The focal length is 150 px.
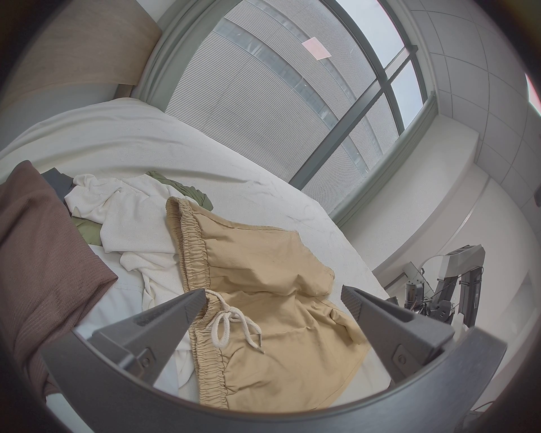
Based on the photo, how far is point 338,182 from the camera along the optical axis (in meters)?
1.597

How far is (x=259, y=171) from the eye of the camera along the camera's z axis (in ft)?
3.195

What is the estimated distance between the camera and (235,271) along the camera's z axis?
0.622ft

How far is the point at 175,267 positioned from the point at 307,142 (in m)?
1.482

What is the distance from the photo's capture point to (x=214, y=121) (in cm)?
92.7

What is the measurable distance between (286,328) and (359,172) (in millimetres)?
1884

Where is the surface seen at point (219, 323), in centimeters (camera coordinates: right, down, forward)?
(-6.3, 13.4, 15.1)

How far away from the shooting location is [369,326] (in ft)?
0.180

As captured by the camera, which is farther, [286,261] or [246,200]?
[246,200]

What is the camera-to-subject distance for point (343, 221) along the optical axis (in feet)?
6.225

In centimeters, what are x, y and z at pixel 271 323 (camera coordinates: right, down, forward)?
(0.2, 19.0, 22.3)

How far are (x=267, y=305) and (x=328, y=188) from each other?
1604 mm

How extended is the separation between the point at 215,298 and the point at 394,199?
7.393 ft

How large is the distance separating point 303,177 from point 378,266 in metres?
1.504

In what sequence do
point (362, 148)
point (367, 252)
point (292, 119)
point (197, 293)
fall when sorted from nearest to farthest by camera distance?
point (197, 293)
point (292, 119)
point (362, 148)
point (367, 252)

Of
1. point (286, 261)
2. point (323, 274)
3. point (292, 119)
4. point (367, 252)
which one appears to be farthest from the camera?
point (367, 252)

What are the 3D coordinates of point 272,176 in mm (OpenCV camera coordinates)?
(22, -313, 1123)

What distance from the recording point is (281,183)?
3.732ft

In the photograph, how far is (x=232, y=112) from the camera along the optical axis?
934 mm

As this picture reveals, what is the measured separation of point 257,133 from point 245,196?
2.787ft

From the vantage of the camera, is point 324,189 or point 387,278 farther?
point 387,278

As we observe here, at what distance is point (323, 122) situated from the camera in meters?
1.209

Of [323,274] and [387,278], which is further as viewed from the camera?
[387,278]
